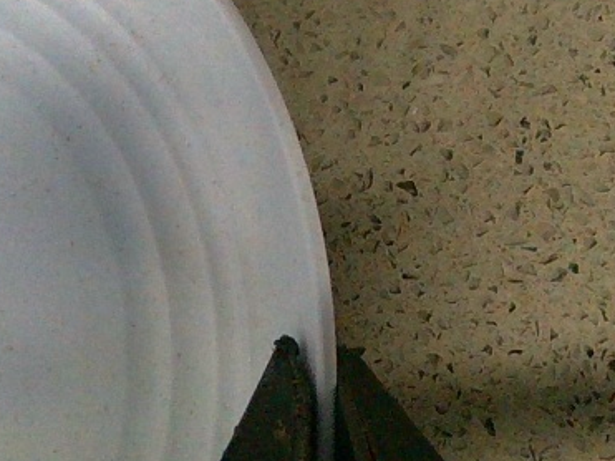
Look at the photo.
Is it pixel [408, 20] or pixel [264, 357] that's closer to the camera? pixel [264, 357]
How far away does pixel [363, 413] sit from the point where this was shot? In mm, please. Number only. 83
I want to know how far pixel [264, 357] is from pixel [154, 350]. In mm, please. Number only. 22
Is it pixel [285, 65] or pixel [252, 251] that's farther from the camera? pixel [285, 65]
